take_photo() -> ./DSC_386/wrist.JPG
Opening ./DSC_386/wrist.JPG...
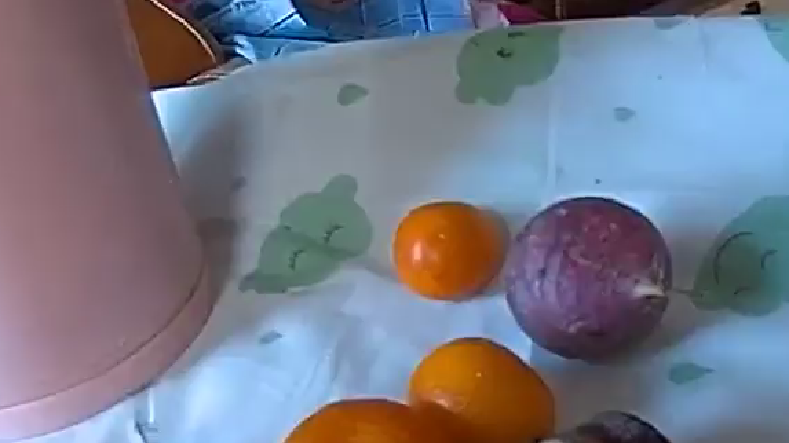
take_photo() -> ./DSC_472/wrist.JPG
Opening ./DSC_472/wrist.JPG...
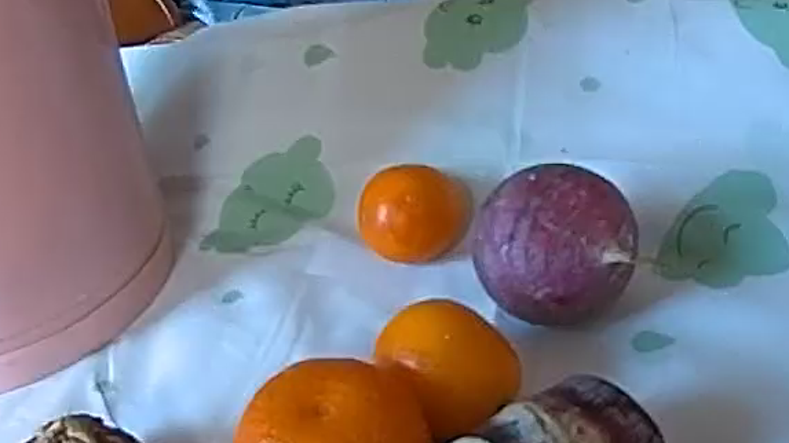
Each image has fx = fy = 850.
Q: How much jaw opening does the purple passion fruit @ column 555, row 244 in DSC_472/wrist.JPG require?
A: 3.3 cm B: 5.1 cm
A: B
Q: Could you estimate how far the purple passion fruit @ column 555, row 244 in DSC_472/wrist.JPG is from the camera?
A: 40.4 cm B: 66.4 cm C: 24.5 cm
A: C
